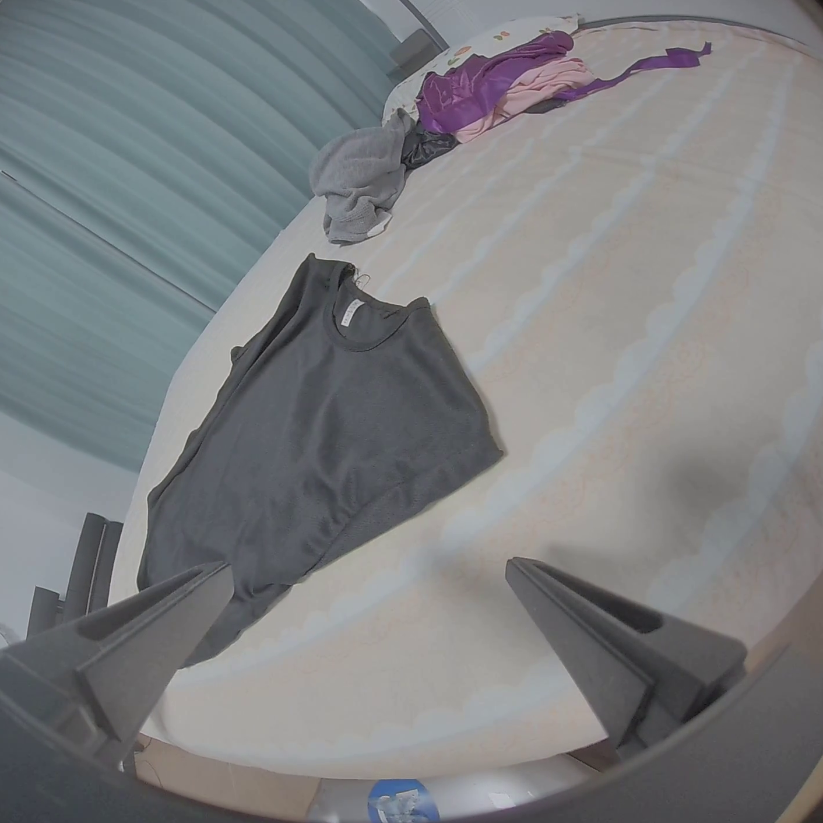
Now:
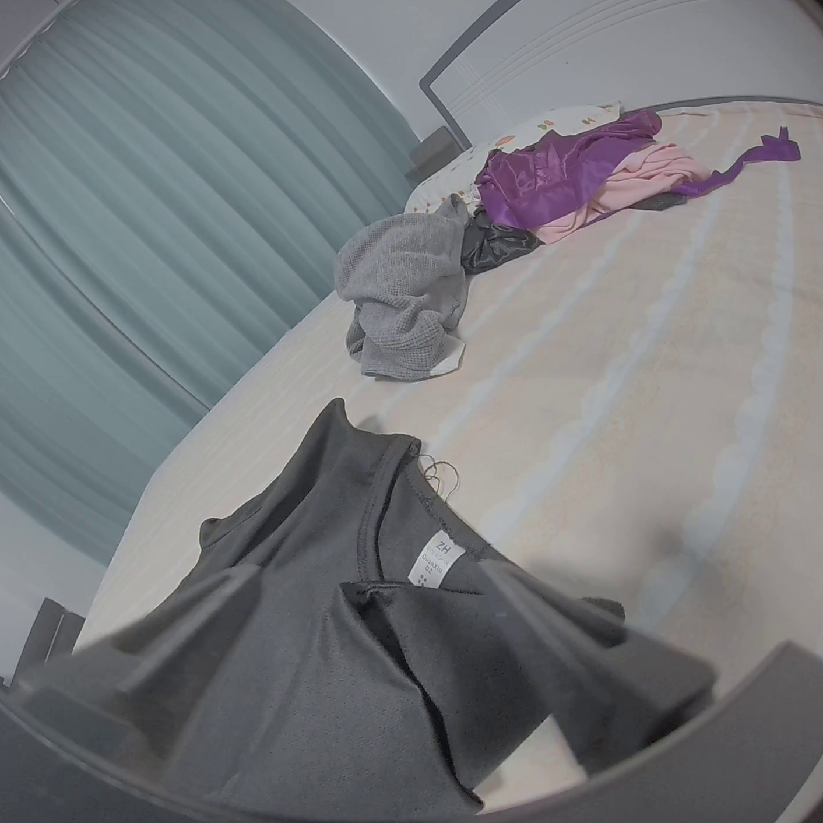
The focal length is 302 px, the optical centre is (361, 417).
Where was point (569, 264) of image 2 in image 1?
[465, 157]
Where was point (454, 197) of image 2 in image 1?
[400, 110]
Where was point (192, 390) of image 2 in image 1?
[198, 296]
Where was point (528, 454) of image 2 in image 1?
[401, 260]
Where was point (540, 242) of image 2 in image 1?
[458, 142]
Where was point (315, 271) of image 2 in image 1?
[303, 173]
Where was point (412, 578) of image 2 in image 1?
[342, 322]
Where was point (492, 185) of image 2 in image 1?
[424, 101]
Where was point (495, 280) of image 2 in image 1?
[422, 172]
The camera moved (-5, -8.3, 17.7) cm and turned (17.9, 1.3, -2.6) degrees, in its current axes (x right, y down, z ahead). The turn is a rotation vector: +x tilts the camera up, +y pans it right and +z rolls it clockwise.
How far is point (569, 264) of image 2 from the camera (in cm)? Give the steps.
In image 1: (465, 157)
Lens distortion: too large to triangulate
Depth by eye: about 22.9 cm
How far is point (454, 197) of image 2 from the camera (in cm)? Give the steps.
In image 1: (400, 110)
Lens distortion: too large to triangulate
Depth by eye: about 35.6 cm
